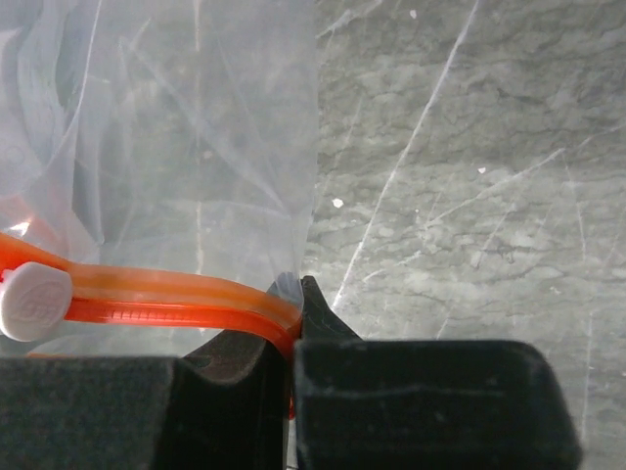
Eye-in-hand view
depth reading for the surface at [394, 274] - 30cm
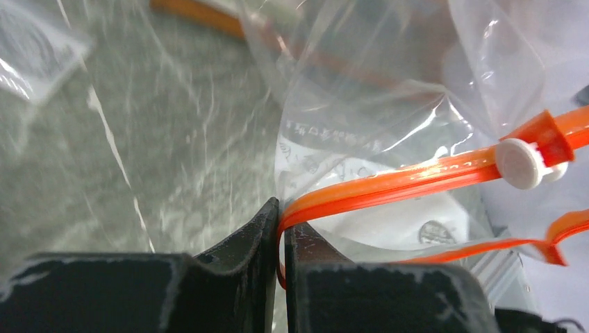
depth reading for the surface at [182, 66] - 33cm
